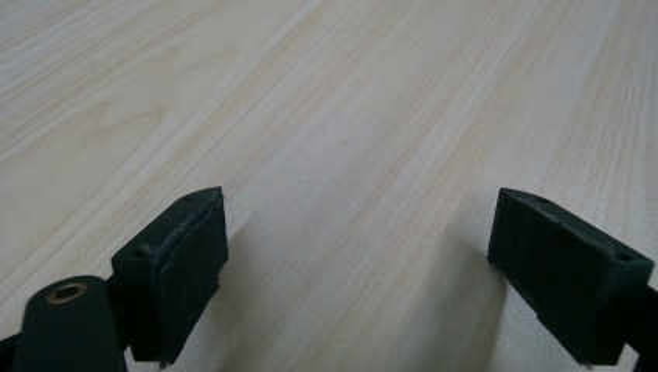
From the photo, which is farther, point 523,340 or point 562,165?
point 562,165

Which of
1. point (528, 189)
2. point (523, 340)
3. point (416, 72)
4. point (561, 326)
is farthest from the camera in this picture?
point (416, 72)

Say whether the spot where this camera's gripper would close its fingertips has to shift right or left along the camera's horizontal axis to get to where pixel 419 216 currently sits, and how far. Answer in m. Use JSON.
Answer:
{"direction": "right", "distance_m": 0.020}

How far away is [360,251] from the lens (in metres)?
0.105

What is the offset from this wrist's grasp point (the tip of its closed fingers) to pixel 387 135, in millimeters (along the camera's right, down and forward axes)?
(12, -26, 11)

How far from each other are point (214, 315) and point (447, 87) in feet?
0.389

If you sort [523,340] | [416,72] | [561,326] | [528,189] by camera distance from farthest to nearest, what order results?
1. [416,72]
2. [528,189]
3. [523,340]
4. [561,326]

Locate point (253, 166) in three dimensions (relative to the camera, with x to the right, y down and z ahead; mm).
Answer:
(-27, -7, 119)

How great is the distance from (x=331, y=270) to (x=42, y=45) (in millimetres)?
159

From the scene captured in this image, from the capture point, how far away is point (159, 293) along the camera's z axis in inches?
2.39

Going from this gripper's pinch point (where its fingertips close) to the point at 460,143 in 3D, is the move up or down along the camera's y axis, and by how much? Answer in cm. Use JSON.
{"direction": "up", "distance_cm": 2.3}

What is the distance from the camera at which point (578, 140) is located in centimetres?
12.5

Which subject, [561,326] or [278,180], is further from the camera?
[278,180]

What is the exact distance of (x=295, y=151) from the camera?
0.122m

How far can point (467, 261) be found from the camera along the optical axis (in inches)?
4.09

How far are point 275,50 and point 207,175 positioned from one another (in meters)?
0.065

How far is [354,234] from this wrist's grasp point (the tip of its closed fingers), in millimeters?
10

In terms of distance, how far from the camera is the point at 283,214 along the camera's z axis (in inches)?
4.35

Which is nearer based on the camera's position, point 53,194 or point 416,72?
point 53,194

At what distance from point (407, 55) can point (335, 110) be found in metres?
0.044

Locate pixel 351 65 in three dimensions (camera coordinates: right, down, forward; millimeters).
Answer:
(9, -51, 141)

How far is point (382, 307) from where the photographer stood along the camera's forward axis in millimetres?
98

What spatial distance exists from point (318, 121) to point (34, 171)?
0.334 feet

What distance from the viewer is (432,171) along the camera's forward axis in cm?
11.8

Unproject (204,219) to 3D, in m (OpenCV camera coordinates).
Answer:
(-0.029, 0.008, 0.077)

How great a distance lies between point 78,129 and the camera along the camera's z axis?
0.125 meters
